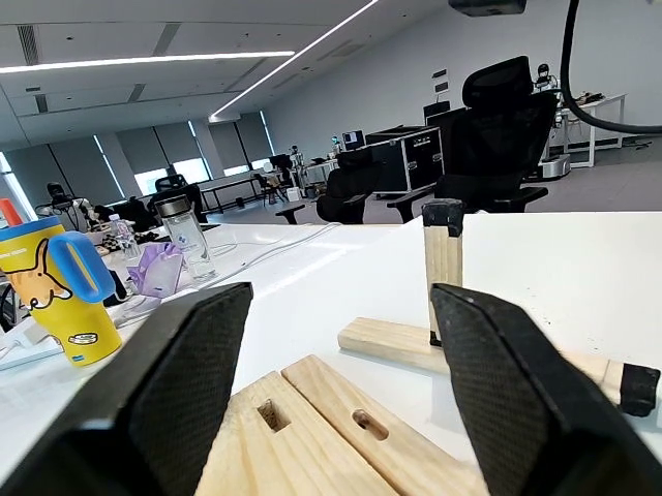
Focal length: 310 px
> Order point [292, 466] and point [338, 328] by distance to the camera: which is closest?
point [292, 466]
> Which has more distance from the camera: point [211, 269] or point [296, 372]?
point [211, 269]
> Need depth of point [400, 353] from the camera.
roughly 284 mm
> In this picture, how far from the camera is point [437, 222]?
roughly 191 mm
> What is the depth value of point [350, 329]?
roughly 333 mm
> If you measured straight from point [338, 328] to point [350, 329] with a ruler, what would you get?
roughly 39 mm
> Estimate the real-world distance between point [296, 372] and point [211, 269].
roughly 500 mm
